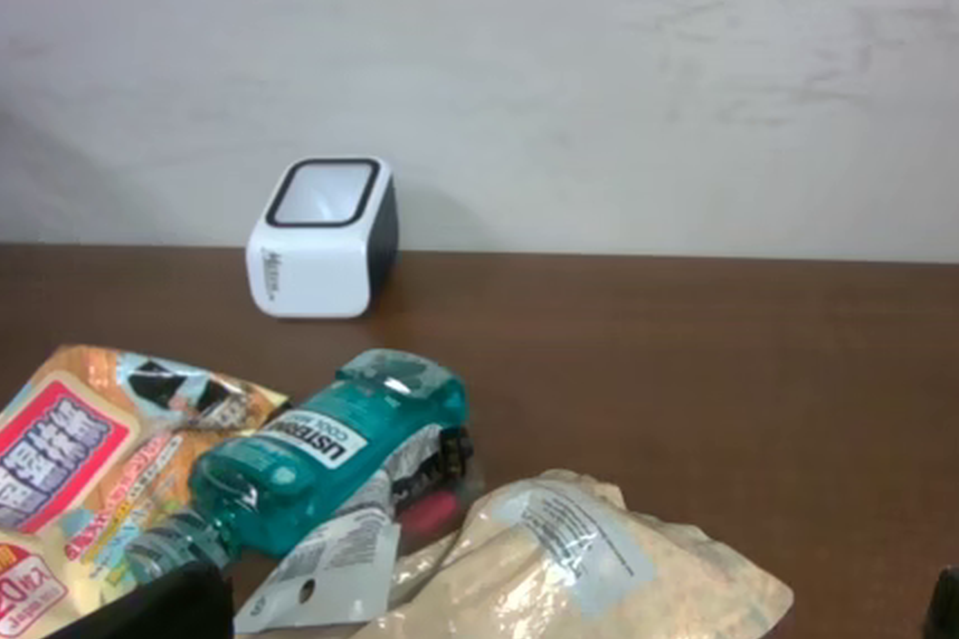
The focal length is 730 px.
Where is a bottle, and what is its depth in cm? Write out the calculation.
Pixel: (276, 477)
Edge pixels: (135, 573), (450, 373)
Apparent size = √((450 − 135)² + (573 − 373)²) = 373 px
Real size ≈ 17.1 cm
Depth = focal length × real size / apparent size = 730 × 17.1 / 373 = 33.5 cm
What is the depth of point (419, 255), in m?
0.643
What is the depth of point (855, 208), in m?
0.585
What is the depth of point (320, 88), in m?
0.587
